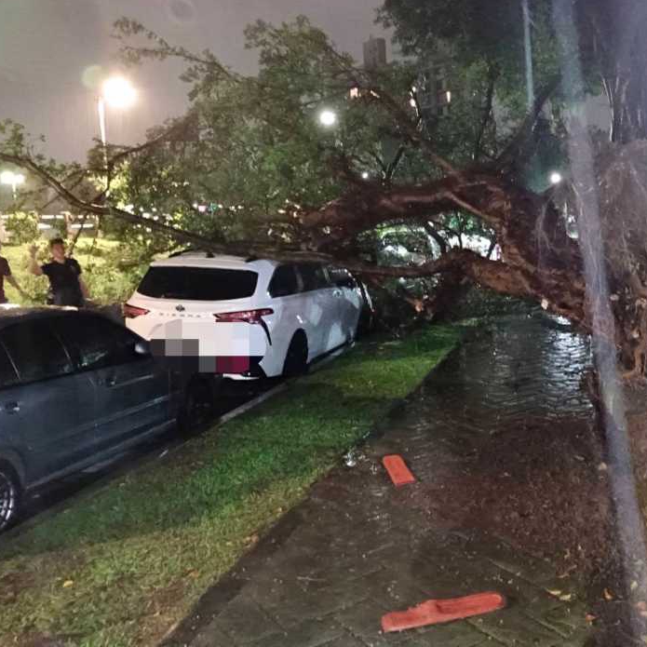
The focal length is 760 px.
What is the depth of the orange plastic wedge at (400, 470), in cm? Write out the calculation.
Edge pixels: (389, 454), (405, 484)
Real span ≈ 25.0 cm
Span in the image = √((405 − 389)² + (484 − 454)²) = 34 px
Depth = focal length × real span / span in the image = 760 × 25.0 / 34 = 558.8 cm
